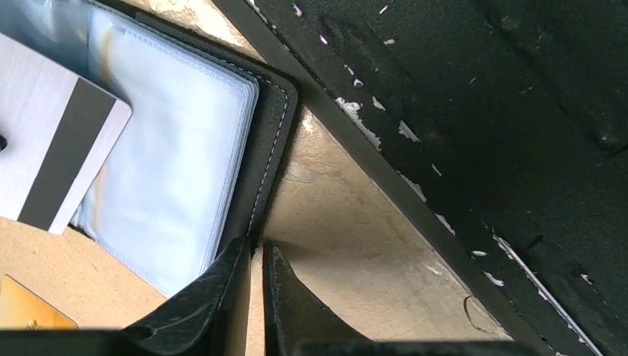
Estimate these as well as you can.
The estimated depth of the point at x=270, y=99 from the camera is 120 mm.
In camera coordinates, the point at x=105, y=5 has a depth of 128 mm.
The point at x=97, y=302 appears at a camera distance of 206 mm.
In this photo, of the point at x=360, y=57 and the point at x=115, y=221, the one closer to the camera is the point at x=360, y=57.
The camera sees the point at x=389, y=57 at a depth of 106 mm.
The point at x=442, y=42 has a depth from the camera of 100 mm.
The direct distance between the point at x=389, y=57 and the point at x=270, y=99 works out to 34 mm.
